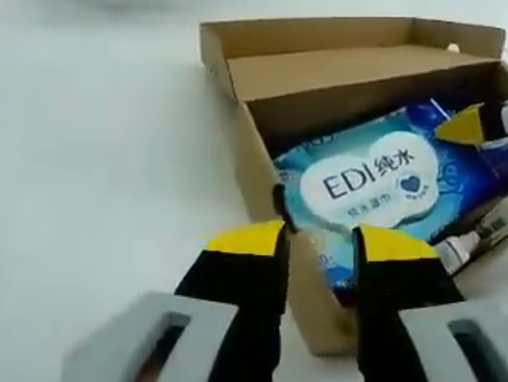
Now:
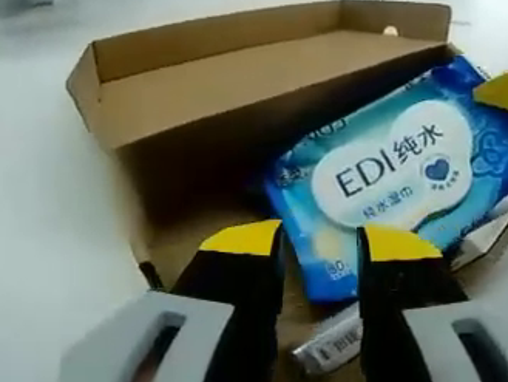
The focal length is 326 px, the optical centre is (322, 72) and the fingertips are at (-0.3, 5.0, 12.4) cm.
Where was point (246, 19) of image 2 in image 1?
[336, 23]
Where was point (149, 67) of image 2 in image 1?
[258, 52]
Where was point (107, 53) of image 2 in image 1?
[229, 33]
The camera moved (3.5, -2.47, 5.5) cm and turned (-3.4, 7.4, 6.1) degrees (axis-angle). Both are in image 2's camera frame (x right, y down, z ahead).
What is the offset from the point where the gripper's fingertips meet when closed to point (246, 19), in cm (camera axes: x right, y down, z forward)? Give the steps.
In image 1: (336, 23)
Lens distortion: too large to triangulate
Depth by eye: about 32.9 cm
Right of the camera: about -7.9 cm
Down from the camera: about -5.5 cm
From the fingertips = (right, down, depth) - fingertips = (-7.9, -5.5, 32.9) - (-0.3, 5.0, 12.4) = (-7.6, -10.5, 20.5) cm
Would closing now pinch that exact spot? no
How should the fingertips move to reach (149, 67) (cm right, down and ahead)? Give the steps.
In image 1: (258, 52)
Lens distortion: too large to triangulate
Depth by eye: about 27.3 cm
Right of the camera: about -16.1 cm
Down from the camera: about -0.5 cm
From the fingertips = (right, down, depth) - fingertips = (-16.1, -0.5, 27.3) - (-0.3, 5.0, 12.4) = (-15.8, -5.5, 14.9) cm
Would closing now pinch that exact spot? no
